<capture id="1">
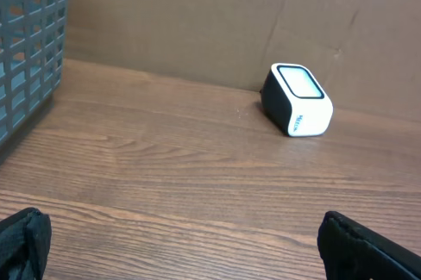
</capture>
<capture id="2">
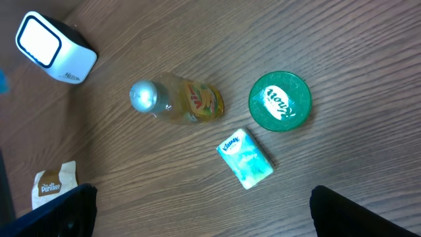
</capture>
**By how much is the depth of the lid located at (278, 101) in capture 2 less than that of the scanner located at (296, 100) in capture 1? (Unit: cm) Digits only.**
23.8

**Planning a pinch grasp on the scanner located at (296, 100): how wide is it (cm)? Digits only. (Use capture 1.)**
10.7

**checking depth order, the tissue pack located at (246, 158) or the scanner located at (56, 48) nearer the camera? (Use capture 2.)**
tissue pack

